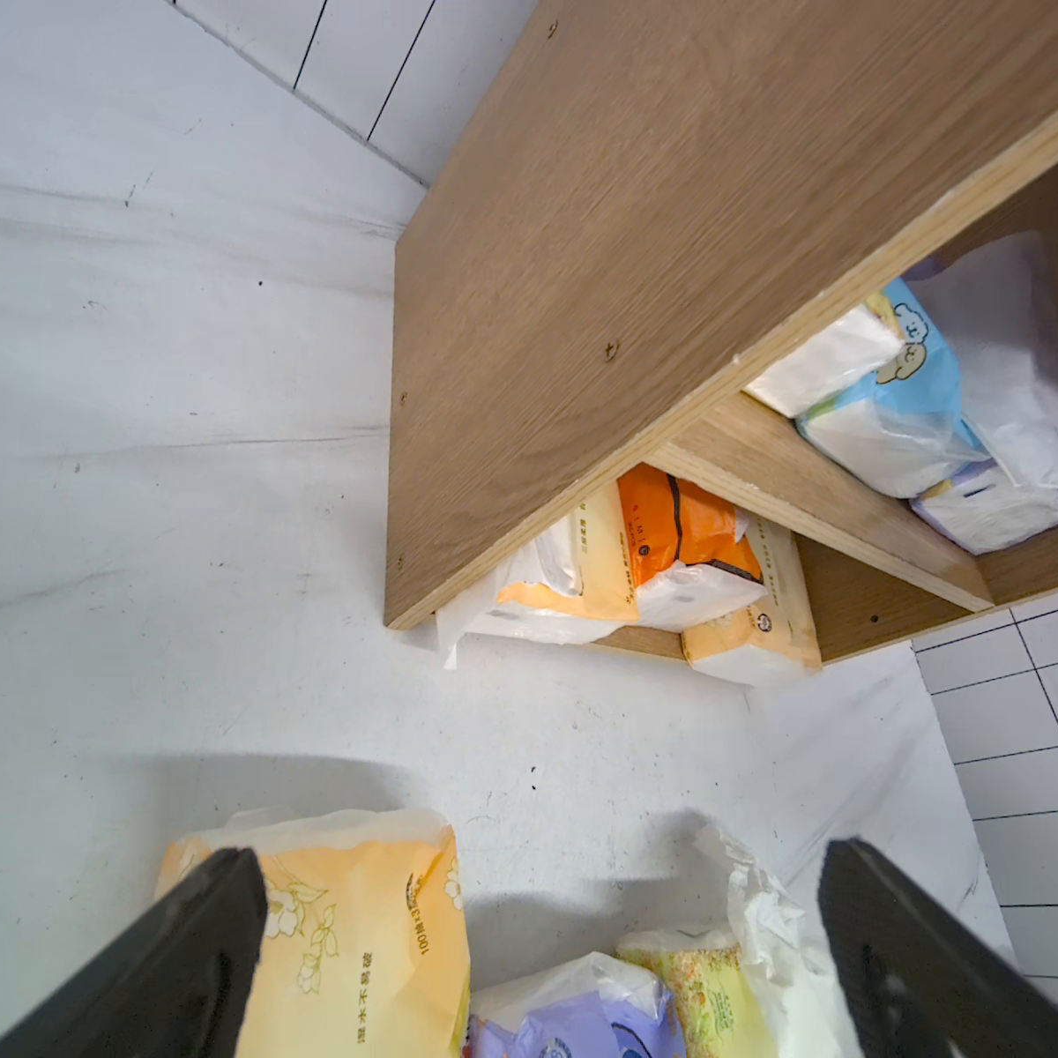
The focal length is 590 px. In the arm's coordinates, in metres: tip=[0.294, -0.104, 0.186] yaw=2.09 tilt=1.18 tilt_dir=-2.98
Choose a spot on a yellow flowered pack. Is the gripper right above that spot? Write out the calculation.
Yellow flowered pack: at (358, 986)
Spot straight below the gripper: (209, 907)
Offset right in the image ≈ 0.036 m
Offset up in the image ≈ -0.020 m
Image right, in the arm's axes = (cos(yaw), sin(yaw)) = (cos(2.09), sin(2.09)) = (-0.496, 0.868)
Image up, in the arm's axes = (-sin(yaw), cos(yaw)) = (-0.868, -0.496)
Move = offset right × image right + offset up × image up = 0.036 × (-0.496, 0.868) + (-0.020) × (-0.868, -0.496) = (0.000, 0.041) m
Goal = tip + move = (0.294, -0.104) + (0.000, 0.041) = (0.294, -0.063) m
Length of the move = √(0.000² + 0.041²) = 0.041 m
Lined up (within 0.02 m)? 0.041 ≥ 0.02, so no
